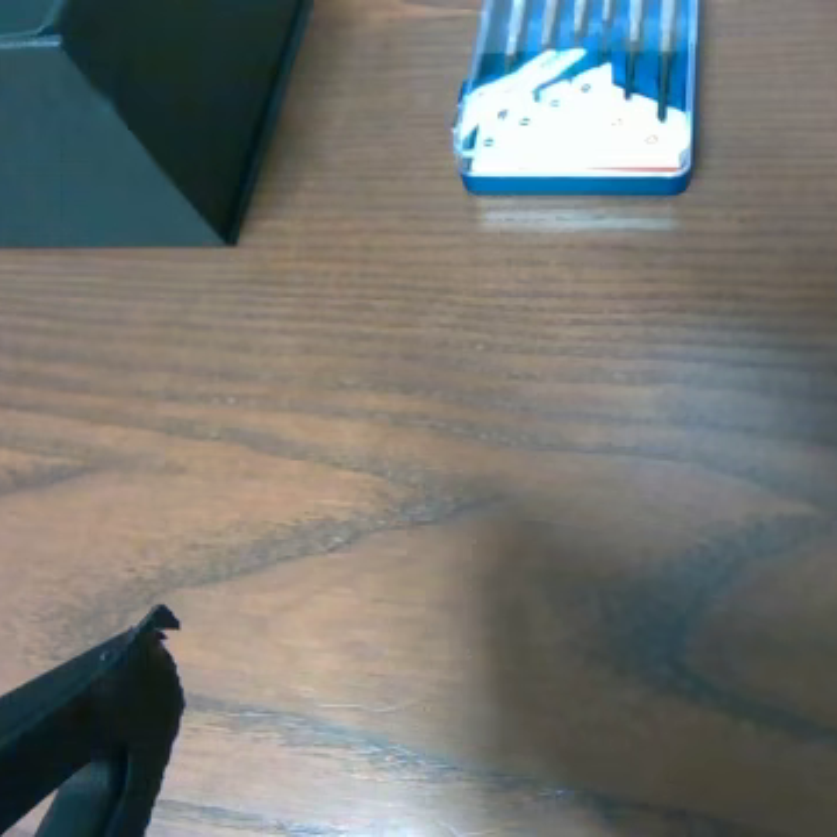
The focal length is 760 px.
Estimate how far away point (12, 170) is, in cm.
20.6
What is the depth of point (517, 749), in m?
0.164
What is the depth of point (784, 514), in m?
0.178
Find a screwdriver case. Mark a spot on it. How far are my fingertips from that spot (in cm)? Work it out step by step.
Where the fingertips would meet: at (528, 692), depth ≈ 9.5 cm
Screwdriver case: at (575, 115), depth ≈ 23.4 cm
Forward = object depth − fingertip depth = 23.4 − 9.5 = 13.9 cm
Right of the fingertips ≈ 1.4 cm
Down from the fingertips ≈ -12.8 cm
Distance = √(forward² + right² + down²) = √(13.9² + 1.4² + (-12.8)²) = 18.9 cm
